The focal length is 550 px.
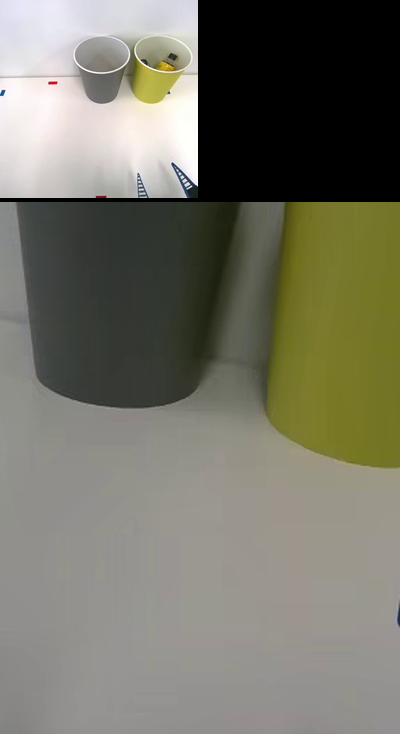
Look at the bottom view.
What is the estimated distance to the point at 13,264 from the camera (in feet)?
1.983

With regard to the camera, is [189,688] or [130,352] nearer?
[189,688]

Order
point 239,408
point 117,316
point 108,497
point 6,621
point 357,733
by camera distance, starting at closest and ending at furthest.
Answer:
point 357,733, point 6,621, point 108,497, point 117,316, point 239,408

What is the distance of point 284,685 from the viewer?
0.246m

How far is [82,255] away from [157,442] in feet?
0.492

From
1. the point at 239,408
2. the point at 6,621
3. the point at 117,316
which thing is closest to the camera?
the point at 6,621

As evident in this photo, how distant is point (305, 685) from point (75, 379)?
0.313 meters

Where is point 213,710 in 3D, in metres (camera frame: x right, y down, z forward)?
(0.005, 0.101, 0.230)

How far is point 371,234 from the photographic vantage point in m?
0.345

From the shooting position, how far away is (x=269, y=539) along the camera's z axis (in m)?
0.336

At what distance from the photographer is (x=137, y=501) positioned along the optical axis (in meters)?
0.352

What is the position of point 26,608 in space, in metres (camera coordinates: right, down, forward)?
(-0.083, 0.067, 0.265)

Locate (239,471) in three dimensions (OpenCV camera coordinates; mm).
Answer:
(29, 3, 400)

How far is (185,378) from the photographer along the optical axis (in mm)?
493

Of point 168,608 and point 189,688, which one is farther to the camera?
point 168,608

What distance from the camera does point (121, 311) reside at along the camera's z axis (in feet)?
1.385

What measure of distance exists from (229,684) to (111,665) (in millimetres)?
53

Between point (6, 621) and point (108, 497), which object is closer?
point (6, 621)

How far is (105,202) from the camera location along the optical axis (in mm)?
374

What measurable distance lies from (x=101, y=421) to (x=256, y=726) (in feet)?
0.914

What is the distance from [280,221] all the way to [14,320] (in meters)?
0.325

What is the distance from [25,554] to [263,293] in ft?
1.245

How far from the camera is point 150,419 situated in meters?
0.457
